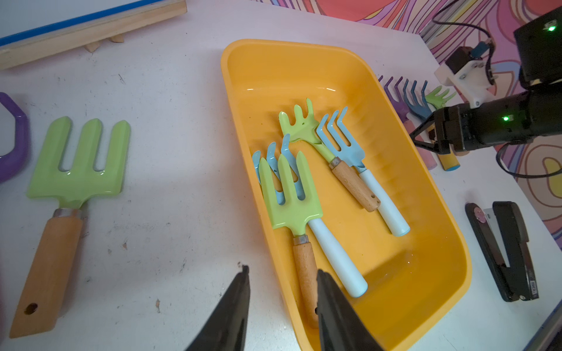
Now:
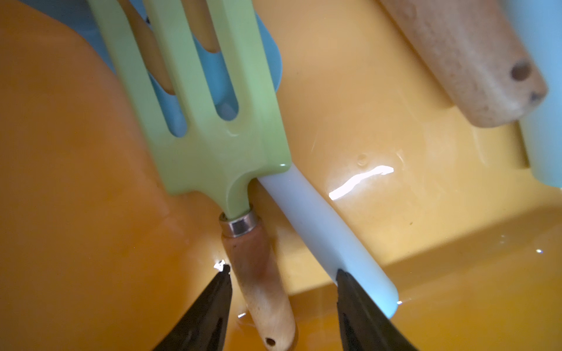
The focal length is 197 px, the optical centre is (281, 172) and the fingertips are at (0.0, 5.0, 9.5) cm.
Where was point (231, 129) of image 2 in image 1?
[303, 202]
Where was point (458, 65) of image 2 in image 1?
[359, 193]
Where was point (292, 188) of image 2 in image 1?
[320, 226]
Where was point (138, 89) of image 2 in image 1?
[272, 189]
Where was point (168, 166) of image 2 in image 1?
[277, 215]
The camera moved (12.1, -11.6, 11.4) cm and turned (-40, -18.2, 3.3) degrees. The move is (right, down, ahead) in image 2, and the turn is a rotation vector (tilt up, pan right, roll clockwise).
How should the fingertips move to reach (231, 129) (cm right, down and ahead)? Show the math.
Match in image 1: (303, 202)
Lens distortion: small
Without the rotation = (303, 202) rotated by (40, 18.2, -3.3) degrees = (381, 41)
Shift in x = 381 - 231 = 150 px
Pixels from centre = 381 - 281 = 100 px
Depth = (focal length · move right - pixels from centre · move ahead) / shift = (197 · 12.1 - 100 · 11.4) / 150 = (2383.7 - 1140) / 150 = 1243.7 / 150 = 8.3 cm
Right of the camera = (x - centre x) · depth / focal length = (231 - 281) · 8.3 / 197 = -2.1 cm
Down from the camera = (y - centre y) · depth / focal length = (129 - 172) · 8.3 / 197 = -1.8 cm
Offset = (right, down, depth) - fingertips = (-2.1, -1.8, 8.3) - (0.0, 5.0, 9.5) = (-2.1, -6.8, -1.2) cm
Between the fingers? no
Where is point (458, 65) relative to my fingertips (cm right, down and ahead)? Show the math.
Match in image 1: (359, 193)
Lens distortion: small, but non-square pixels can throw off triangulation
Depth by eye ≈ 7.5 cm
Right of the camera ≈ 6.8 cm
Down from the camera ≈ -3.9 cm
Offset = (right, down, depth) - fingertips = (6.8, -3.9, 7.5) - (0.0, 5.0, 9.5) = (6.8, -8.9, -2.0) cm
Between the fingers? no
